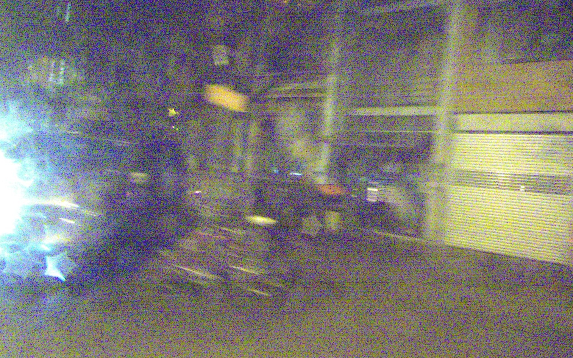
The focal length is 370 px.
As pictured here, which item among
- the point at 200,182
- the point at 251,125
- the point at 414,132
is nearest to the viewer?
the point at 414,132

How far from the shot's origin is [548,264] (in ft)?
29.4

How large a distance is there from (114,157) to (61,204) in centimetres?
450

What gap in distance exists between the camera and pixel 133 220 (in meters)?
5.43

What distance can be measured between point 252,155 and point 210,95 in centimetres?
814

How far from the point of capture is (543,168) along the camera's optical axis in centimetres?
943

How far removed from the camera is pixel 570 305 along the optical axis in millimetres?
5539

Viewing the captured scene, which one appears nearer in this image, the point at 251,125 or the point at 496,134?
the point at 496,134

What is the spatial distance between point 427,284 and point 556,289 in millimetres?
2566

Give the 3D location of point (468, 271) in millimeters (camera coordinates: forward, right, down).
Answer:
(7425, 3756, 1840)

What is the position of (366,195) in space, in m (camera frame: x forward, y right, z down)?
(14.88, 3.23, 0.64)

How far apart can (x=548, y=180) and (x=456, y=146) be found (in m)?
2.44

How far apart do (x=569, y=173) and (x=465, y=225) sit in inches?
109

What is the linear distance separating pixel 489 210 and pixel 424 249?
231cm

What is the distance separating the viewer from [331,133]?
12.7 m

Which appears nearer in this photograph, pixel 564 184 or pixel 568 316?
pixel 568 316

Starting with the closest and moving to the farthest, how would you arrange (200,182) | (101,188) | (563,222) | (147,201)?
(101,188) → (147,201) → (563,222) → (200,182)

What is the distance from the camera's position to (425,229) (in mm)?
12678

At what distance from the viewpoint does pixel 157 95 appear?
18.8 metres

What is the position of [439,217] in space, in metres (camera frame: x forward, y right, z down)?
(10.59, 4.44, 1.08)

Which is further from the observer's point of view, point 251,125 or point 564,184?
point 251,125

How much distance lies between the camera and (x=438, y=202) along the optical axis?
10.6 metres

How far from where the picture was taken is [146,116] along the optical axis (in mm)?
18177
